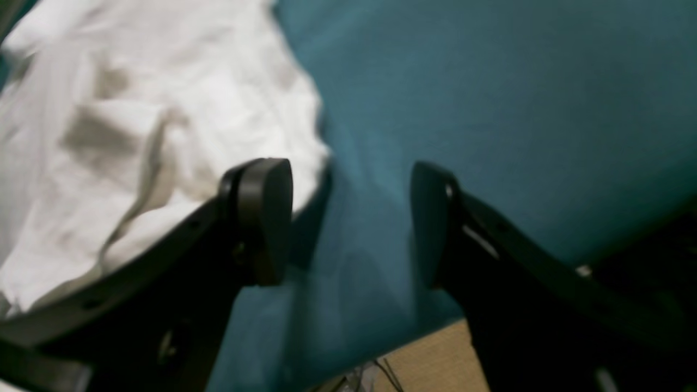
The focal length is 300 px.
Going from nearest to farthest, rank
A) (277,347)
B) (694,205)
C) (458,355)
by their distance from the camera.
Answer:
(694,205), (277,347), (458,355)

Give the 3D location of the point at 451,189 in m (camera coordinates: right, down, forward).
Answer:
(0.028, -0.002, 0.081)

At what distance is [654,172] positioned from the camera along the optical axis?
11.2 cm

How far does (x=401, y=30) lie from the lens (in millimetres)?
157

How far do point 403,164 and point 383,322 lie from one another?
0.242 feet

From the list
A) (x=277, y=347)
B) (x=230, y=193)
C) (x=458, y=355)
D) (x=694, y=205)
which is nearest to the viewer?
(x=230, y=193)

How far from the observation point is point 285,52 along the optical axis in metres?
0.172

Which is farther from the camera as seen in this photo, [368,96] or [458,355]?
[458,355]

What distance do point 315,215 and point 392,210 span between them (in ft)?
0.133

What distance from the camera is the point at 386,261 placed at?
5.47 inches

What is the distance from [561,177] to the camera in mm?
122

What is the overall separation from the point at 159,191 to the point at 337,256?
101 mm

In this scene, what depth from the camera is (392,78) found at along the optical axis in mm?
154

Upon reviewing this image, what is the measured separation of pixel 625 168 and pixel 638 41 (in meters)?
0.055

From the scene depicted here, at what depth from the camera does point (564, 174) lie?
12.1 centimetres

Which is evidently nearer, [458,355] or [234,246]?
[234,246]

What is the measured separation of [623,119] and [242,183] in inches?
5.75

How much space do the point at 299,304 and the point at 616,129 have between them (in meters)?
0.158

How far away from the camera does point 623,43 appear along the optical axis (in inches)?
4.81

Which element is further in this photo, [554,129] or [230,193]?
[554,129]

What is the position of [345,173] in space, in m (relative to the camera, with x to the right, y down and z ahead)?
(-0.002, -0.012, 0.154)

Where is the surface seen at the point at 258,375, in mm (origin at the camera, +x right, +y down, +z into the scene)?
(-45, 90, 149)

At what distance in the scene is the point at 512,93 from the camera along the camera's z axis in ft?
0.438
